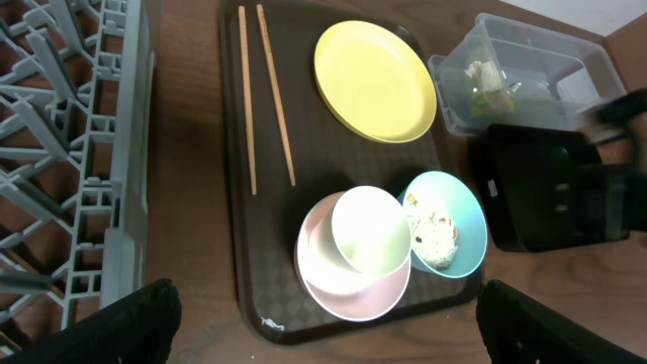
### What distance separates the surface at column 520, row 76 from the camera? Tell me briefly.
The camera is separated from the surface at column 520, row 76 by 59.0 centimetres.

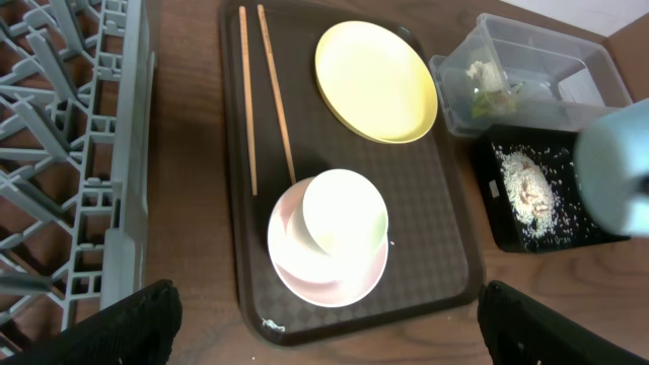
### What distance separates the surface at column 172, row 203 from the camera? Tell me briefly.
The camera is separated from the surface at column 172, row 203 by 30.3 centimetres.

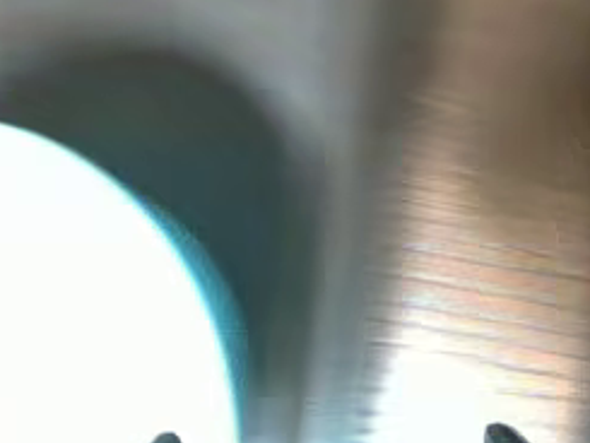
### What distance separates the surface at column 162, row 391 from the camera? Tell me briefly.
The camera is separated from the surface at column 162, row 391 by 16.0 centimetres.

